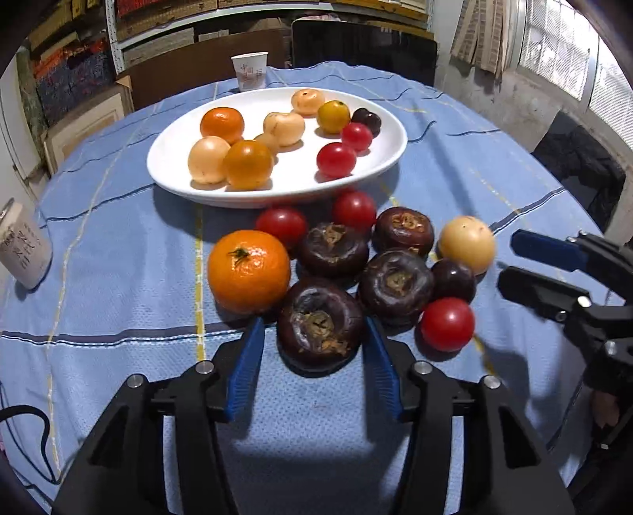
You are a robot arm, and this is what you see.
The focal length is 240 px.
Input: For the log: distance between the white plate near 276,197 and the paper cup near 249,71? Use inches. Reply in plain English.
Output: distance from the white plate near 276,197 to the paper cup near 249,71 is roughly 15.8 inches
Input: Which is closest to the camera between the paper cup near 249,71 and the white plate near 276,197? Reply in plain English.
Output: Comparing the paper cup near 249,71 with the white plate near 276,197, the nearer to the camera is the white plate.
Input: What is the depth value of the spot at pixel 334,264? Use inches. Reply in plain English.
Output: From the lens, the spot at pixel 334,264 is about 5.0 inches away.
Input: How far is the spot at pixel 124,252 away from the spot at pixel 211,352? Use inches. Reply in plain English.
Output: distance from the spot at pixel 124,252 to the spot at pixel 211,352 is roughly 4.7 inches
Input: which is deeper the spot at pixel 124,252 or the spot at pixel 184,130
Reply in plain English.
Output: Of the pair the spot at pixel 124,252 and the spot at pixel 184,130, the one farther out is the spot at pixel 184,130.
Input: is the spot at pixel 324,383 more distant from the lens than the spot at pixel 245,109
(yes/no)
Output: No
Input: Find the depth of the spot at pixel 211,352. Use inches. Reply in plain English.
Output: The distance from the camera to the spot at pixel 211,352 comes out to 4.6 inches.
